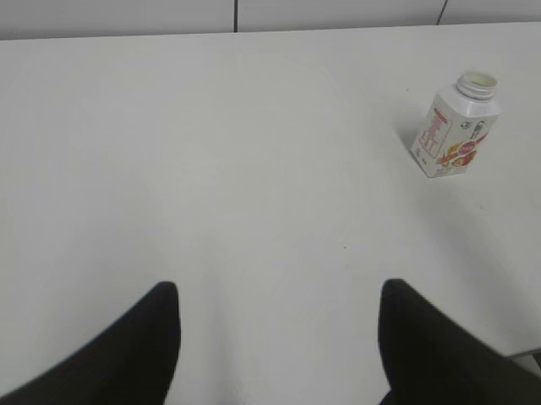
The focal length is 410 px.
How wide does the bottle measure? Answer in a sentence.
The bottle has a width of 6.2 centimeters.
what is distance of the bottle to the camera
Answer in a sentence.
From the viewpoint of this photo, the bottle is 41.4 centimeters away.
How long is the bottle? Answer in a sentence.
Based on the photo, the length of the bottle is estimated at 11.7 centimeters.
